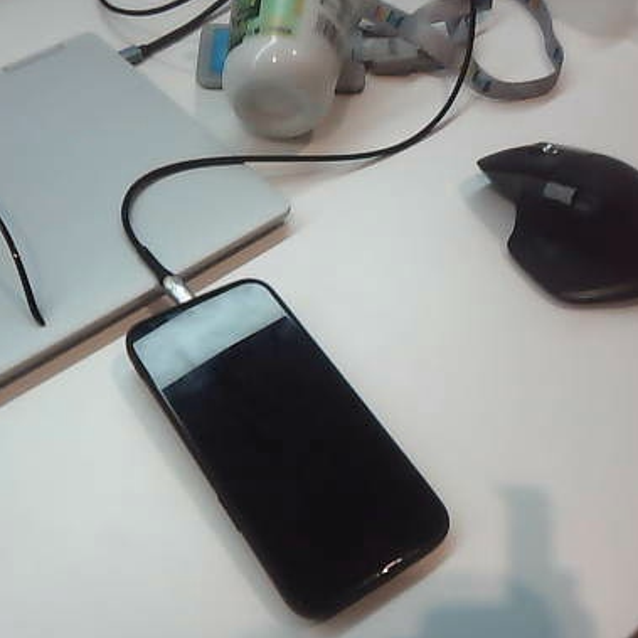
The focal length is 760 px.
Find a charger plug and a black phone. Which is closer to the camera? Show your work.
Charger plug: at (180, 290), depth: about 38.4 cm
Black phone: at (285, 440), depth: about 34.2 cm
Depths: 34.2 < 38.4
Closer to the camera: black phone
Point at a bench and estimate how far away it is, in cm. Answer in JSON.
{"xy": [593, 418], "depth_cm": 36.9}
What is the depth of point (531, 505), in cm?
34.3
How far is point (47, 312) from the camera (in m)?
0.380
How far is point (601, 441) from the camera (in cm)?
36.2
